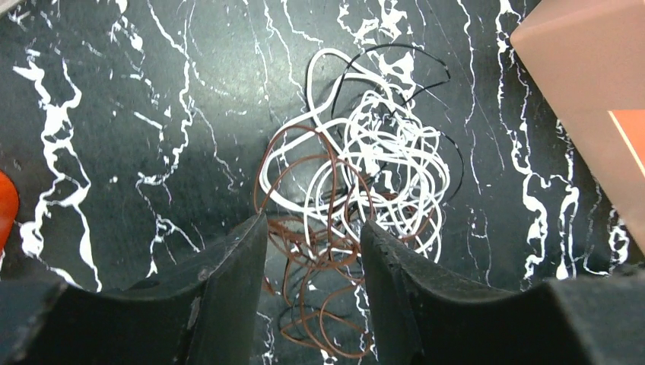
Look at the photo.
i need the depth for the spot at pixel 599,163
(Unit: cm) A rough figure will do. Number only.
29
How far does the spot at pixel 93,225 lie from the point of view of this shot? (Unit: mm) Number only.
199
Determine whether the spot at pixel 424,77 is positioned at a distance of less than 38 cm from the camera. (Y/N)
Y
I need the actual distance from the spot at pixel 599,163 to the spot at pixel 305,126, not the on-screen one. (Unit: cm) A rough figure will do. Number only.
27
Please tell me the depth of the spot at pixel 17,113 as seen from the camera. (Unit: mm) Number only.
180
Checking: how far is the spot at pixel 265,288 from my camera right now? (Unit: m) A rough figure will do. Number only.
0.24
